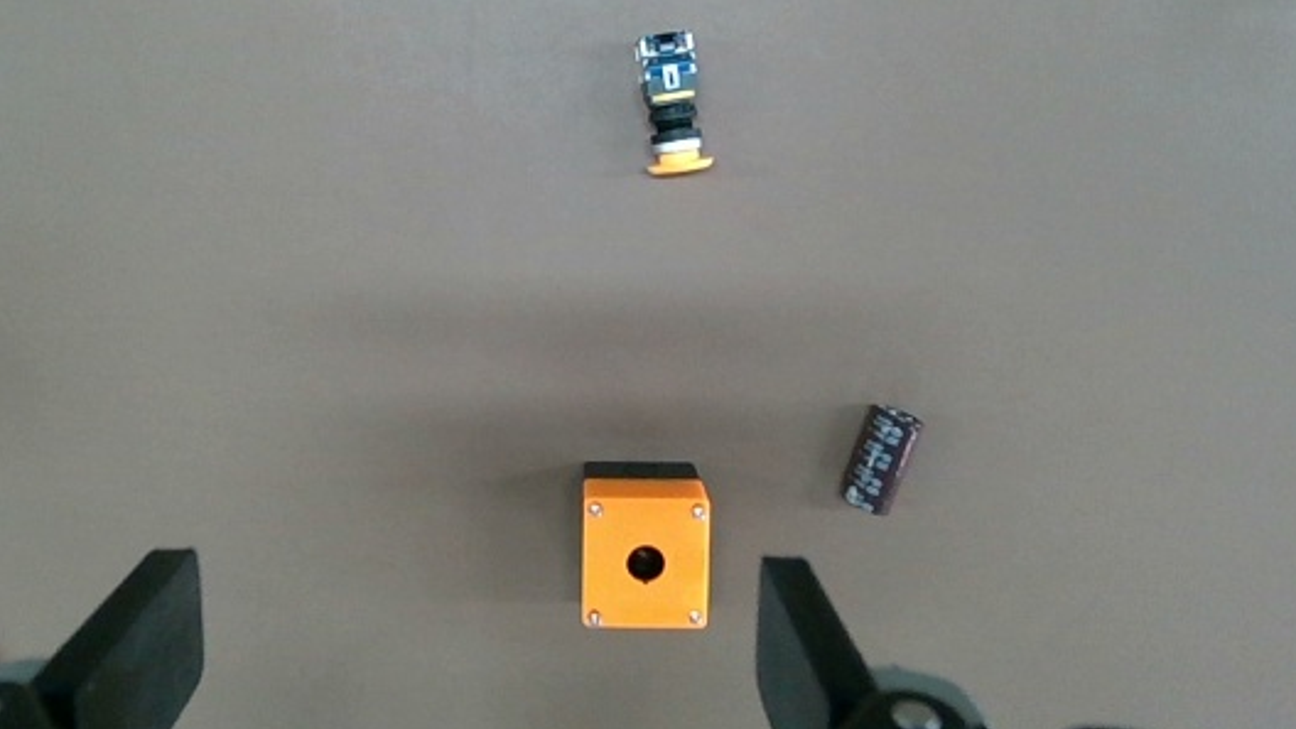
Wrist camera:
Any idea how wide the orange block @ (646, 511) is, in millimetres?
71 millimetres

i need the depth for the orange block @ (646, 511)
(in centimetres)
54.0 centimetres

